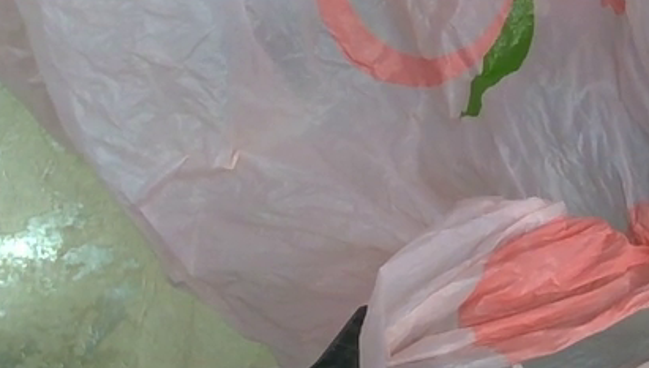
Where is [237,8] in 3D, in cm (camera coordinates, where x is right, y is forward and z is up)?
(-3.1, 25.8, 6.4)

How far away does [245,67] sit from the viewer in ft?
0.846

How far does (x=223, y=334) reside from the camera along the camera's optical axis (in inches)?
12.21

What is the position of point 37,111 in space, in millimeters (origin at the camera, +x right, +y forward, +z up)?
(-104, 266, 26)

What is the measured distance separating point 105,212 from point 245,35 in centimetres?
9.1

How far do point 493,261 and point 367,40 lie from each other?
156 mm

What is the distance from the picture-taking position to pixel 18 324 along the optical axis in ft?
0.936

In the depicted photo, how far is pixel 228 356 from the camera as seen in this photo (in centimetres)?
31.3

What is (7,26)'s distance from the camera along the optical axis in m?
0.254

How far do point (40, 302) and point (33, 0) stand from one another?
0.118 metres

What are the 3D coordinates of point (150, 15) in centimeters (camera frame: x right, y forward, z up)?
(-5.9, 24.8, 5.8)

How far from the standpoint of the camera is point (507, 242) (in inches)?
4.85

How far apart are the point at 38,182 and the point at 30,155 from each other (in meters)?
0.011

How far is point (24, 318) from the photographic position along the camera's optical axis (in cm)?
28.5

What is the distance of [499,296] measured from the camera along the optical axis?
12.1 cm

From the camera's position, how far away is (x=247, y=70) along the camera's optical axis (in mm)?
258
